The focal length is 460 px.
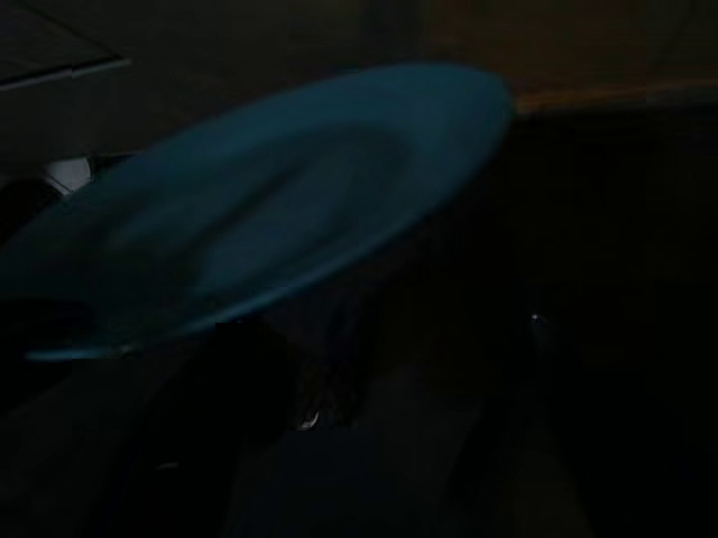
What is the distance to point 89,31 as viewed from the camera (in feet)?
1.227

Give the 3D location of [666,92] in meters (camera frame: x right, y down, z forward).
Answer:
(0.331, -0.182, 0.478)

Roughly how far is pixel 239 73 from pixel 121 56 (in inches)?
4.05

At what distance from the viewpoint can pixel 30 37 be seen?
15.26 inches

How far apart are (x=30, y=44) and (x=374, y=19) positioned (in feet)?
1.001

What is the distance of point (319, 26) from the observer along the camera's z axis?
338 mm

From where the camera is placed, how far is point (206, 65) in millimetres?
413

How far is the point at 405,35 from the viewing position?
354 millimetres

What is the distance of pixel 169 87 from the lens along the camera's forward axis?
47.0cm

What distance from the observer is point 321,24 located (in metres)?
0.336

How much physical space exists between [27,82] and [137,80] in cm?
12.2

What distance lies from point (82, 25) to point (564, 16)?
379 mm

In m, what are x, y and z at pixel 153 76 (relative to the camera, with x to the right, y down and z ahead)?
(-0.199, -0.184, 0.444)

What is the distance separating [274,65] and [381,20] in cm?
11.7

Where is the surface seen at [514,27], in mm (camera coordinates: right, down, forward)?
(125, -186, 355)

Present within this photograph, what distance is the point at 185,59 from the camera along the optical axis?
1.331 ft

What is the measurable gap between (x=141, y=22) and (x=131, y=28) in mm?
16

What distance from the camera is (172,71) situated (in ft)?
1.413
